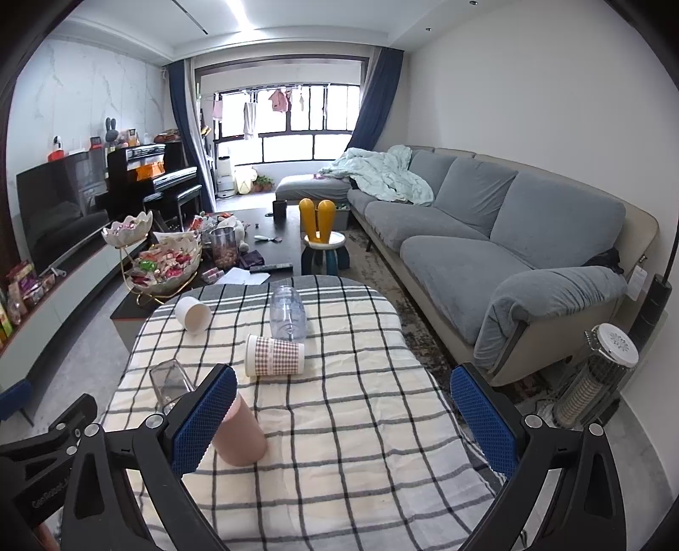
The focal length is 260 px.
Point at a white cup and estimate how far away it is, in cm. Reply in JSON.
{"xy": [193, 314], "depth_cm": 46.2}
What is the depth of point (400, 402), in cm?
37.5
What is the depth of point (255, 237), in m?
1.171
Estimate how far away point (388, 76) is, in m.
2.503
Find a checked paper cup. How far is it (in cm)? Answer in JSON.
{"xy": [274, 355], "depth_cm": 38.5}
